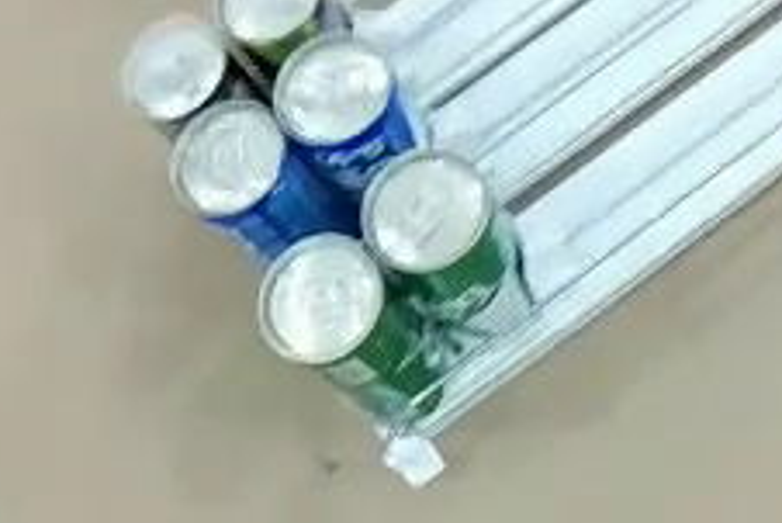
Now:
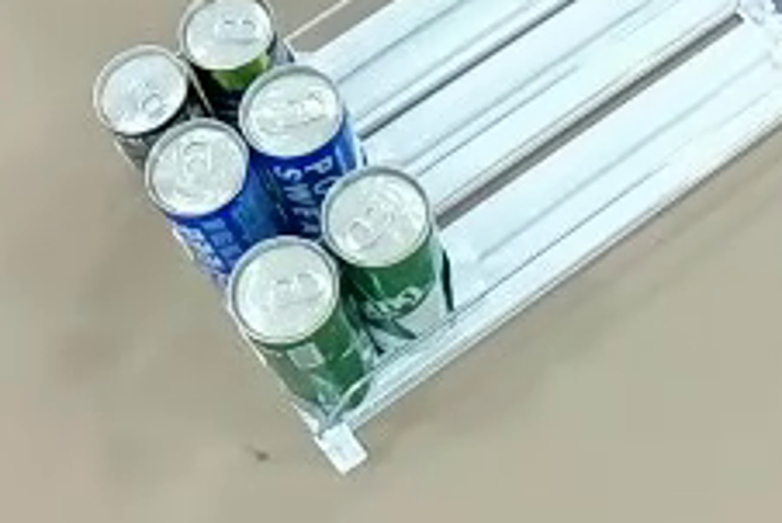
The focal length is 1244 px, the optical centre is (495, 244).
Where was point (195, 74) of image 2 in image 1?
[236, 47]
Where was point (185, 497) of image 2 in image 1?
[245, 508]
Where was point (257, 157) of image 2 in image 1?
[294, 144]
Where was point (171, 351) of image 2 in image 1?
[234, 350]
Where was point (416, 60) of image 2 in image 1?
[500, 12]
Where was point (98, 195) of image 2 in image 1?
[157, 177]
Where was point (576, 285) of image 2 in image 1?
[681, 268]
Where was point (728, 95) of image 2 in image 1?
out of view
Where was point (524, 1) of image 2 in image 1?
out of view
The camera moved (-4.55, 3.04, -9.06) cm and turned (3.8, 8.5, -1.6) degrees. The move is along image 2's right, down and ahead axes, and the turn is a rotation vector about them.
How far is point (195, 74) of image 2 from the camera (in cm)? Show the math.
Same point in image 1: (236, 47)
Lens distortion: too large to triangulate
Depth ≈ 64.6 cm
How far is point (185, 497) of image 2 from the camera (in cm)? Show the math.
Same point in image 1: (245, 508)
Lens distortion: too large to triangulate
Depth ≈ 66.8 cm
